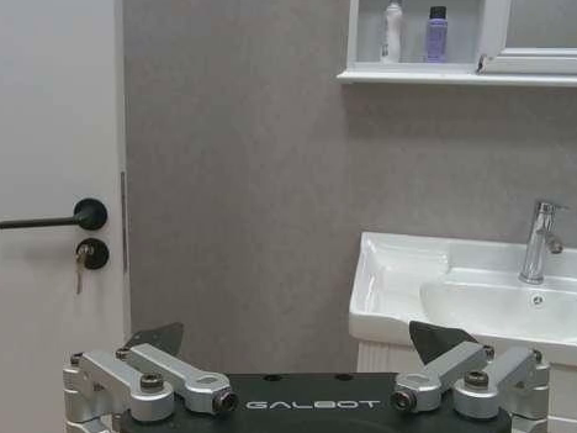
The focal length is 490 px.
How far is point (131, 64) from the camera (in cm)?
125.1
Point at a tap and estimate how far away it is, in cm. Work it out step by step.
Location: (541, 241)
Endpoints: (536, 283), (555, 205)
Span in pixels = sqrt((555 - 536)^2 + (283 - 205)^2) = 80 px
Physical span: about 18.5 cm
Distance = focal length * physical span / span in pixels = 490 * 18.5 / 80 = 113.3 cm
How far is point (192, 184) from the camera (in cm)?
133.5
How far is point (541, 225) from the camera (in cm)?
107.8
